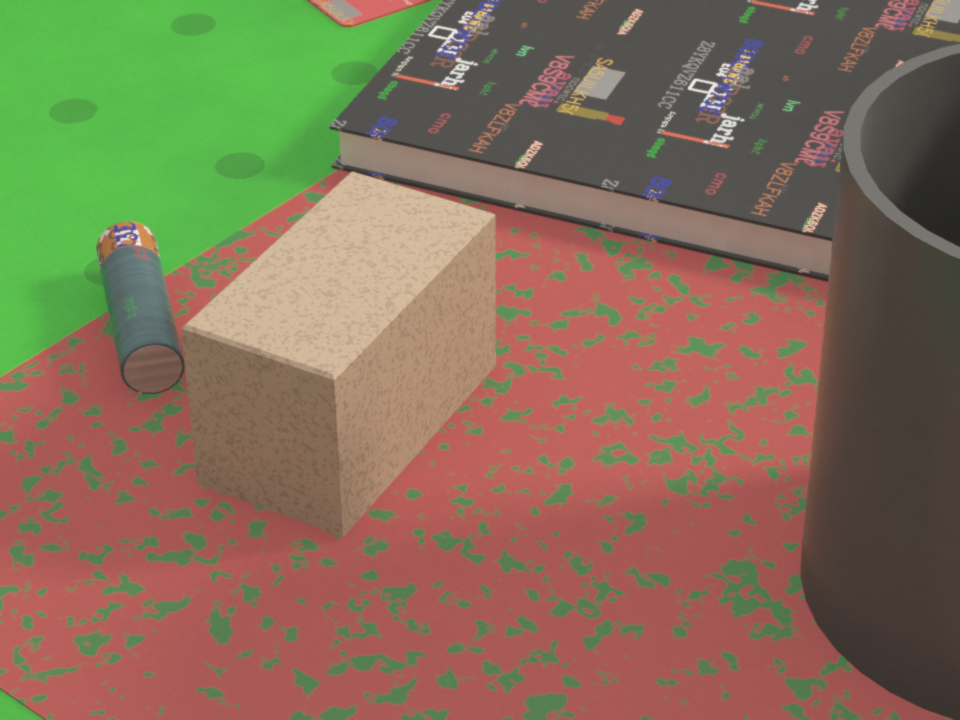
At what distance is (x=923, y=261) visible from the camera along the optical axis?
399 millimetres

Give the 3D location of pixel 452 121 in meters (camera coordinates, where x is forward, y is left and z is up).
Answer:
(0.599, 0.007, 0.060)

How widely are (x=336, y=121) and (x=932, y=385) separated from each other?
0.230 metres

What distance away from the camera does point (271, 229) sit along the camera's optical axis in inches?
22.97

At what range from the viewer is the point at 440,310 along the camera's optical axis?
19.74 inches

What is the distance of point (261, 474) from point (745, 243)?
143 mm

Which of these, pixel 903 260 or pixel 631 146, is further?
pixel 631 146

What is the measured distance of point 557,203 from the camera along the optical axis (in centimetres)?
58.5

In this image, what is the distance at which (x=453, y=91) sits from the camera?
2.004 feet

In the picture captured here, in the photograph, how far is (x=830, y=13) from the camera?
64.2 centimetres

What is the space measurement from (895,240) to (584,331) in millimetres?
153

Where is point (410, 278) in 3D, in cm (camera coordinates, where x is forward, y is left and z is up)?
(49.2, 1.4, 1.7)

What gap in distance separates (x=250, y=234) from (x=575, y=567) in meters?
0.143

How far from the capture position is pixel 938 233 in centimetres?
47.2

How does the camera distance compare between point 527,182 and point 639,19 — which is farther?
point 639,19

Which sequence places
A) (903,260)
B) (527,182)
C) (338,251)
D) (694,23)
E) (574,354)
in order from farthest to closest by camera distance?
(694,23)
(527,182)
(574,354)
(338,251)
(903,260)

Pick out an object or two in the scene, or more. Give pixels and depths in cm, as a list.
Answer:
- battery (139, 308): 53.3 cm

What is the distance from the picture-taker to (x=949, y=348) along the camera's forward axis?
1.325ft
